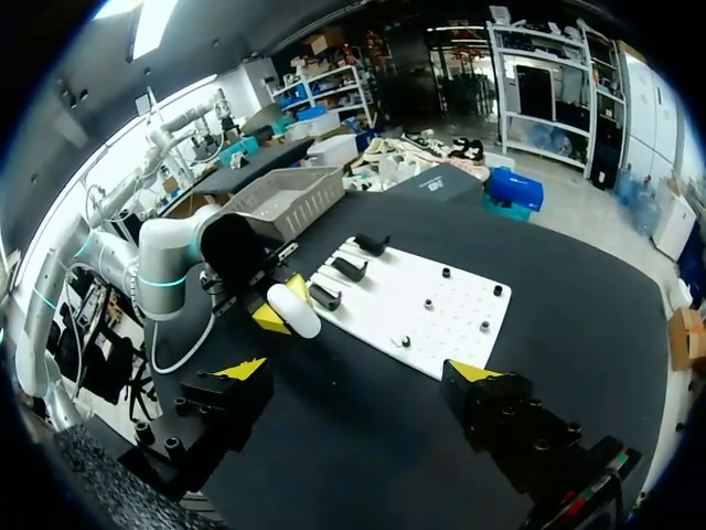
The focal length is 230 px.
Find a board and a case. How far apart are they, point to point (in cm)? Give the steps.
Board: pixel (441, 321), depth ≈ 27.8 cm
Case: pixel (293, 310), depth ≈ 18.3 cm
Gap across the image ≈ 16.1 cm
Depth gap = 27.8 - 18.3 = 9.5 cm
Total distance = √(gap across the image² + depth gap²) = √(16.1² + 9.5²) = 18.7 cm
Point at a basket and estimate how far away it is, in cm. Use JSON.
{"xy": [321, 194], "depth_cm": 52.8}
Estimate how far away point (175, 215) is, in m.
2.223
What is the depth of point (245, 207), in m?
0.681
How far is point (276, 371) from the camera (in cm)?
30.0
